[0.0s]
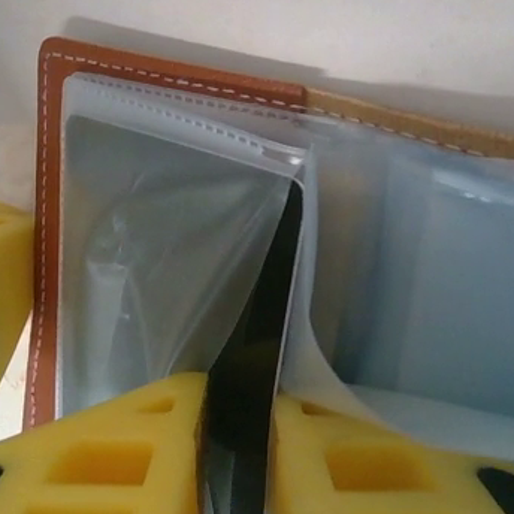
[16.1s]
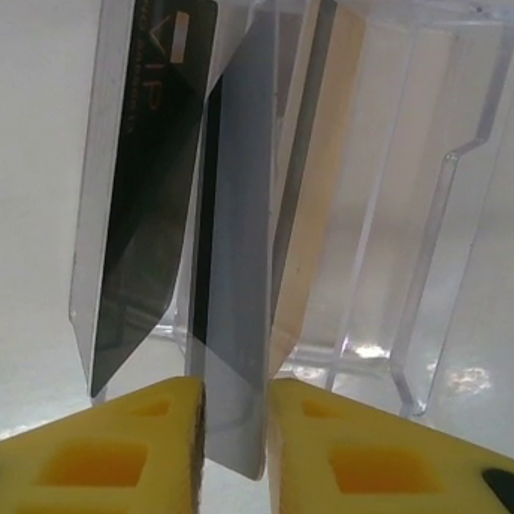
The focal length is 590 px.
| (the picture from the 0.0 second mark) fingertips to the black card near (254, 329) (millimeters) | right: 2, then up: 17, then back: 2 |
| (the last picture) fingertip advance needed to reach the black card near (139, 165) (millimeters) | 51 |
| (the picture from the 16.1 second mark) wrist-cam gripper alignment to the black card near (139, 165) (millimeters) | left: 22, then up: 19 |
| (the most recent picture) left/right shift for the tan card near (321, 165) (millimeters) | right: 24 |
